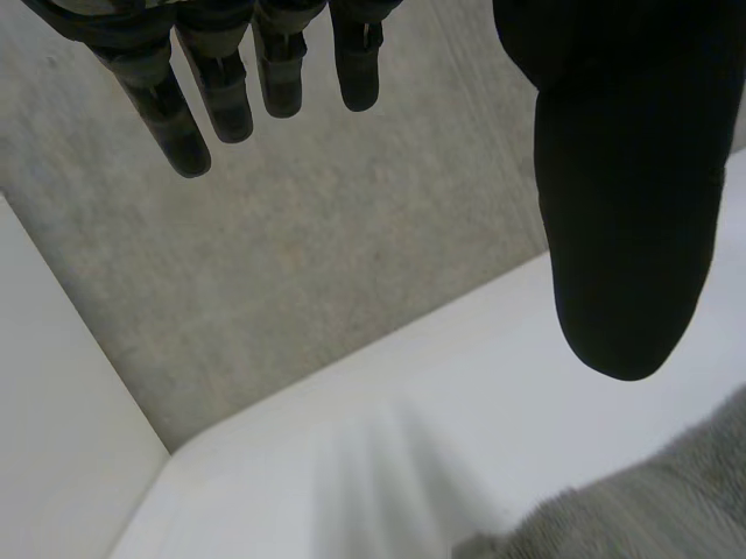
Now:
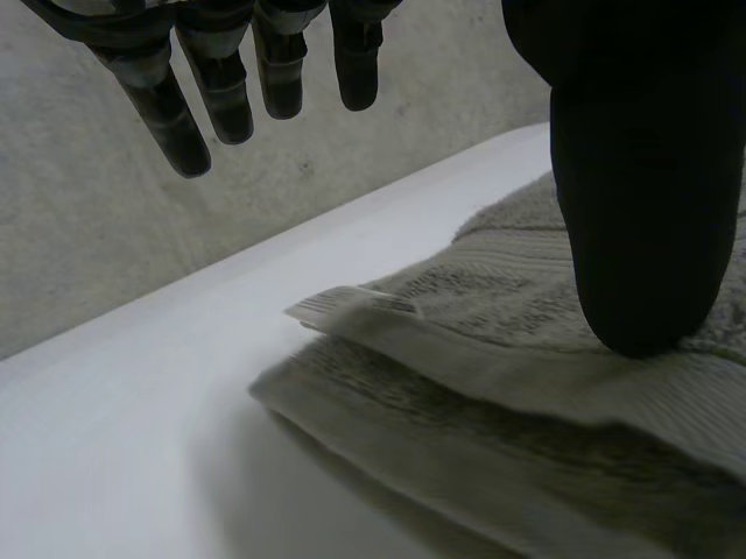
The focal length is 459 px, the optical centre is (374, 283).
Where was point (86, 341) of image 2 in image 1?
[477, 316]
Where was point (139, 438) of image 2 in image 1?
[676, 411]
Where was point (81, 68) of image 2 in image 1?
[455, 63]
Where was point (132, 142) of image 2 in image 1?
[494, 127]
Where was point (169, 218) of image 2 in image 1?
[524, 198]
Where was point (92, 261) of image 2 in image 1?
[460, 242]
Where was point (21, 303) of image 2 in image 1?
[407, 281]
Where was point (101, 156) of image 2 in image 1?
[470, 143]
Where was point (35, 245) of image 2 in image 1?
[418, 229]
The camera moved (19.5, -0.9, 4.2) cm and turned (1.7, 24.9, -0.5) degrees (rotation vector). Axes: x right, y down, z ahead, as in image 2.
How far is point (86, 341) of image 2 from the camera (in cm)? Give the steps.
Match in image 1: (477, 316)
Lens distortion: small
Without the rotation = (477, 316) rotated by (-1.7, -24.9, 0.5) degrees = (274, 330)
Shift in x = 274 - 86 = 188 px
Pixels from centre = 274 - 374 = -100 px
Depth = (focal length * move right - pixels from centre * move ahead) / shift = (459 * 19.5 - (-100) * 4.2) / 188 = (8950.5 - (-420)) / 188 = 9370.5 / 188 = 49.8 cm
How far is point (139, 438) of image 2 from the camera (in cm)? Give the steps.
Match in image 1: (676, 411)
Lens distortion: small
Without the rotation = (676, 411) rotated by (-1.7, -24.9, 0.5) degrees = (442, 406)
Shift in x = 442 - 139 = 303 px
Pixels from centre = 442 - 374 = 68 px
Depth = (focal length * move right - pixels from centre * move ahead) / shift = (459 * 19.5 - 68 * 4.2) / 303 = (8950.5 - 285.6) / 303 = 8664.9 / 303 = 28.6 cm
